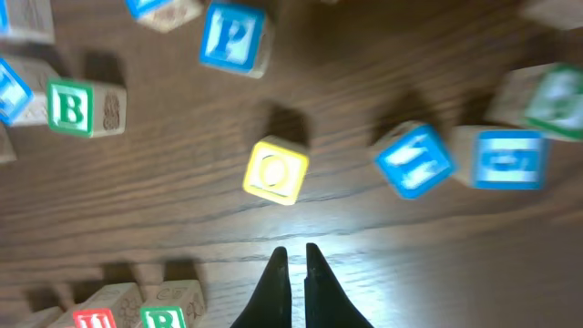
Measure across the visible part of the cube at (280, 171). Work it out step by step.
Actual span ≈ 3.1 cm
Opposite edges: (250, 161), (303, 179)
Apparent span = sqrt((303 - 250)^2 + (179 - 161)^2) = 56 px
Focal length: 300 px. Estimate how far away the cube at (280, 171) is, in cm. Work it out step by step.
Distance from the camera = focal length * actual span / apparent span = 300 * 3.1 / 56 = 16.6 cm
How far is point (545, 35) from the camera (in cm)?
16.1
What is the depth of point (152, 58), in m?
0.193
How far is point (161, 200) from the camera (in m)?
0.211
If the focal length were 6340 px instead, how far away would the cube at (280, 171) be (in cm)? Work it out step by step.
Distance from the camera = focal length * actual span / apparent span = 6340 * 3.1 / 56 = 351.0 cm
